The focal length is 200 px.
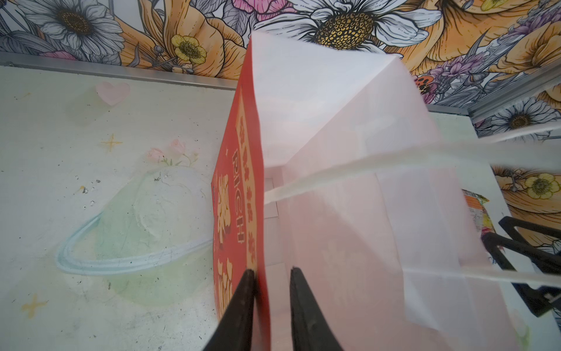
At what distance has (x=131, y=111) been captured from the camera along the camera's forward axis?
1.149 ft

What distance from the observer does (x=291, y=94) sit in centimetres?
14.5

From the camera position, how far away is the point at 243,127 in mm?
96

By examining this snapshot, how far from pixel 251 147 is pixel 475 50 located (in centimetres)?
60.1

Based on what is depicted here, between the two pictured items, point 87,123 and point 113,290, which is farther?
point 87,123

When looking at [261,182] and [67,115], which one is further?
[67,115]

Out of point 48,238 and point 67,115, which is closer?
point 48,238

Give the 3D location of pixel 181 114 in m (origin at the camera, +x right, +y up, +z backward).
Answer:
(-0.172, 0.096, -0.371)

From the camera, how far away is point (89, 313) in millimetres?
255

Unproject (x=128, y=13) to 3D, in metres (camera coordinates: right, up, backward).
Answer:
(-0.228, 0.228, -0.309)

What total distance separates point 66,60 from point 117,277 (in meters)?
0.378

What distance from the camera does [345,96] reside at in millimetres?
162

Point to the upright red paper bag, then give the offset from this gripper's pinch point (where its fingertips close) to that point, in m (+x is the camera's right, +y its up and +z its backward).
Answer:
(237,213), offset (-0.021, 0.027, -0.022)

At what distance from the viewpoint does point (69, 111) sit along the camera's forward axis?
32.5 cm

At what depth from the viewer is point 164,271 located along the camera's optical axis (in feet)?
0.948

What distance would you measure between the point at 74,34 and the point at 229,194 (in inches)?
16.65

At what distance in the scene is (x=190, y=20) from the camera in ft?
1.059

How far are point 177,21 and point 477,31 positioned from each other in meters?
0.558
